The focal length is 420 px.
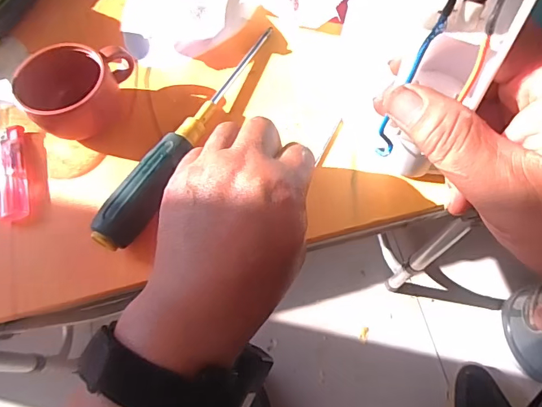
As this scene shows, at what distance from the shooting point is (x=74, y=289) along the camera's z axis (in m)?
0.301

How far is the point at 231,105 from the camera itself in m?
0.348

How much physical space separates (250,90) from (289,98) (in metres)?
0.033

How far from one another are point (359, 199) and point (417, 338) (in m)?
0.564

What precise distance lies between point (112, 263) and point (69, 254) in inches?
1.33

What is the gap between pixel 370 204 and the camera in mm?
308

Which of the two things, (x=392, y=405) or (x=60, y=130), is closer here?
(x=60, y=130)

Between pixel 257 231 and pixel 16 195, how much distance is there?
0.204 meters

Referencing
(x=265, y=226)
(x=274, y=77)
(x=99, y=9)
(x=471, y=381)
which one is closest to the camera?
(x=265, y=226)

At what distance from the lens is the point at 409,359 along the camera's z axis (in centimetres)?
76.2

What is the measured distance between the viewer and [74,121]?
32.3cm

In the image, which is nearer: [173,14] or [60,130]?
[60,130]

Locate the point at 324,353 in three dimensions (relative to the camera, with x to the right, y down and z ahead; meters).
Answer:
(0.098, 0.264, 0.775)

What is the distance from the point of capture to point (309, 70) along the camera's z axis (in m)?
0.359

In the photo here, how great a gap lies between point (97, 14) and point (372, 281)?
2.107 ft

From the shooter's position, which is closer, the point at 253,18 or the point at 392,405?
the point at 253,18

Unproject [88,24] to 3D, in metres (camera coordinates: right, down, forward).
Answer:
(-0.166, -0.164, 0.389)

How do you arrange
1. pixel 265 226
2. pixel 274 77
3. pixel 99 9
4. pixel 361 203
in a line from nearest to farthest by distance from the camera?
pixel 265 226
pixel 361 203
pixel 274 77
pixel 99 9

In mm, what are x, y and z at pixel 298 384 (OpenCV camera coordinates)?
(51, 307, 752)

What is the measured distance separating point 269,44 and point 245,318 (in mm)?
243

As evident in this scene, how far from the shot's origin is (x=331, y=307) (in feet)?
2.619

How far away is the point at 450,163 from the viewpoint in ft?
0.518

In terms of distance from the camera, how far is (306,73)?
1.178ft
